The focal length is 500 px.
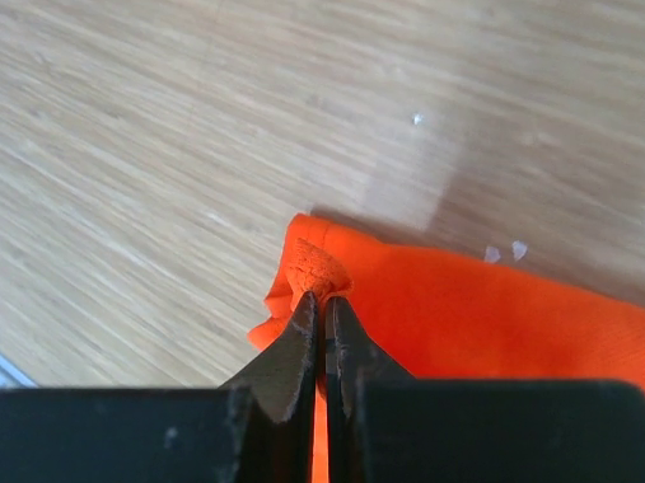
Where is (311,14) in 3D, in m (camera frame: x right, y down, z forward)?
(-0.005, -0.091, 0.201)

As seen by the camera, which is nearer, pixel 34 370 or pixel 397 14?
pixel 397 14

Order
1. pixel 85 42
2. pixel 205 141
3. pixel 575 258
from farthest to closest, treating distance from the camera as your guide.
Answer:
pixel 85 42 → pixel 205 141 → pixel 575 258

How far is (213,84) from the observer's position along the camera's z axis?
23.5cm

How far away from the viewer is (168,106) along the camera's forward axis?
0.25 metres

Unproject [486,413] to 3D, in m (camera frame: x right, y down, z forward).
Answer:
(0.011, 0.012, 0.033)

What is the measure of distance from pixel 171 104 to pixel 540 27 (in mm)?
172

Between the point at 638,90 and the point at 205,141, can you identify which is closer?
the point at 638,90

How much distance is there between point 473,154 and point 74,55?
225 millimetres

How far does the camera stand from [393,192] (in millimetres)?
203

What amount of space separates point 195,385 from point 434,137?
0.21 metres

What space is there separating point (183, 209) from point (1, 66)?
6.34 inches

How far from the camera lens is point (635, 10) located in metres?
0.15

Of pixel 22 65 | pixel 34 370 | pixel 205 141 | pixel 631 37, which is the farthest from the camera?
pixel 34 370

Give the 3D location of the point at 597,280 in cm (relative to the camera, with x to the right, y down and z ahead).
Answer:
(9.7, 1.4, 17.3)

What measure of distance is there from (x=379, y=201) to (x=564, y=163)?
2.82 inches

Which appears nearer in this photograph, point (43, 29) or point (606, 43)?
point (606, 43)

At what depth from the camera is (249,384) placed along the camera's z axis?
8.4cm

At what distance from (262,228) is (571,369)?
0.15 metres

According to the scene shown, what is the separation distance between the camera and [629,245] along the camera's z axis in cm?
16.5

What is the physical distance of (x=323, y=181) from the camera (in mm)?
219

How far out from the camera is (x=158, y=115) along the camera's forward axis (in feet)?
0.84

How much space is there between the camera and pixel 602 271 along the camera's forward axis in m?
0.17
